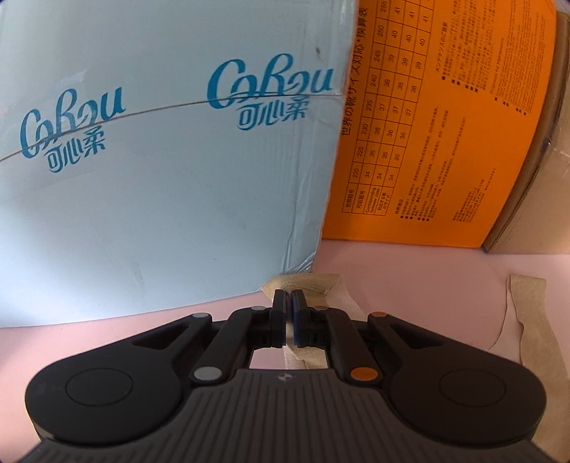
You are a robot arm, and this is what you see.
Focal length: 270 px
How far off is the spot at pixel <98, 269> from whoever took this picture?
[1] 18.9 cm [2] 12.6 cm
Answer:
2
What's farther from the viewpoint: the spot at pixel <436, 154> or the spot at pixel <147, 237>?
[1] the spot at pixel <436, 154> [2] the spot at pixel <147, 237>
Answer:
1
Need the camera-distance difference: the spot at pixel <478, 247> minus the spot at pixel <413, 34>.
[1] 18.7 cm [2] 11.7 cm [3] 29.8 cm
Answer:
2
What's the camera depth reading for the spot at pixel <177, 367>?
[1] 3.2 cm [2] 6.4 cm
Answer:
2
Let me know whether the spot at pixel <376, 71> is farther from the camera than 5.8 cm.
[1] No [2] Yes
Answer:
2
